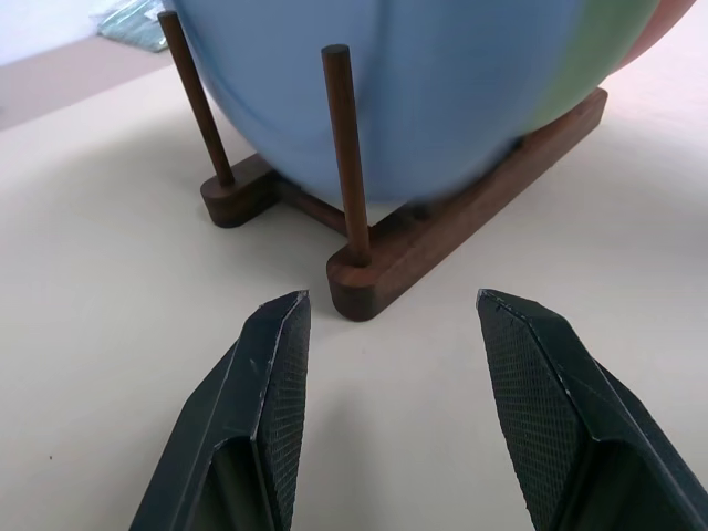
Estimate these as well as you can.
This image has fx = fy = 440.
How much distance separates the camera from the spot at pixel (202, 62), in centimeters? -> It's about 17.9 centimeters away.
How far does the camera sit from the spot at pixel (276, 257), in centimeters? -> That's 20.0 centimeters.
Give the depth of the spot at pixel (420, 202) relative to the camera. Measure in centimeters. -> Close to 18.5 centimeters.
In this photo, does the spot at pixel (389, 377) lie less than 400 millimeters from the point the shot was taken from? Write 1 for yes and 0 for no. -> 1
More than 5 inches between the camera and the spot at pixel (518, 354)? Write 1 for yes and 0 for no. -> 0
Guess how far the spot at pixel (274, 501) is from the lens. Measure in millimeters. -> Looks like 65 millimeters.
